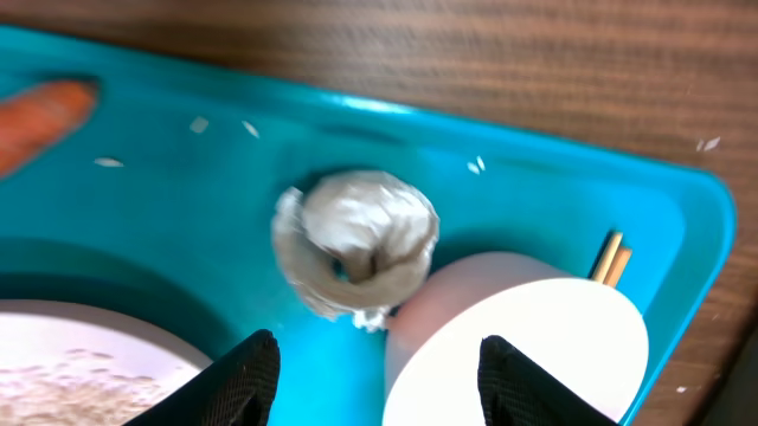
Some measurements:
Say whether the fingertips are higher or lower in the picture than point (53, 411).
higher
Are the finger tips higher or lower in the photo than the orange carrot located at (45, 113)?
lower
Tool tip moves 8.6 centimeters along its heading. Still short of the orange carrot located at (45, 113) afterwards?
no
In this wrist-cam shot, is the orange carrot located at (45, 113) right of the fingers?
no
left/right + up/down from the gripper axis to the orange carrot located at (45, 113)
left: 10.0 centimeters / up: 4.9 centimeters
